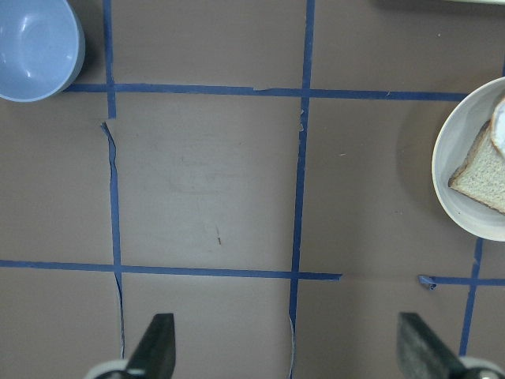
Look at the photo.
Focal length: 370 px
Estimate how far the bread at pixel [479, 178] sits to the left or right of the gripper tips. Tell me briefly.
Maybe 25.9cm right.
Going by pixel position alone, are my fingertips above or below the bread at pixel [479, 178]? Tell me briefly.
The fingertips appear below the bread at pixel [479, 178] in the camera image.
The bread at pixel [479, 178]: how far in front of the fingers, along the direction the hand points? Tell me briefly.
29.4cm from the fingertips.
